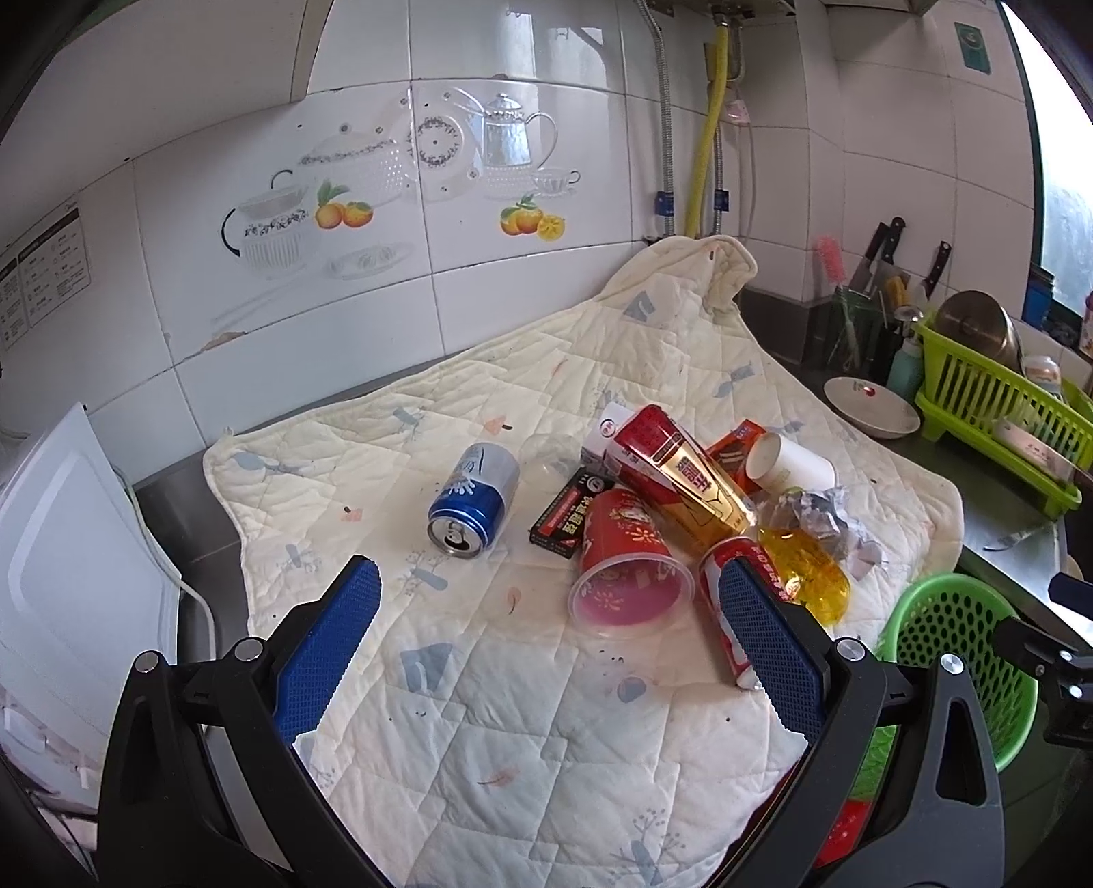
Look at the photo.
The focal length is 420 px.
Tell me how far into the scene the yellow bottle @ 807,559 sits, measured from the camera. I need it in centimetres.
29.7 centimetres
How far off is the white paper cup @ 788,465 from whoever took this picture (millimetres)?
348 millimetres
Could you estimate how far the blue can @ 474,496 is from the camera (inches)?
14.7 inches
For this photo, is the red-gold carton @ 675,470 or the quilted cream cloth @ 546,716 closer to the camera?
the quilted cream cloth
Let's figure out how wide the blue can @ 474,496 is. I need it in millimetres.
64 millimetres
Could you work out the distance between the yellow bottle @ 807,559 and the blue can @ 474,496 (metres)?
0.298 metres
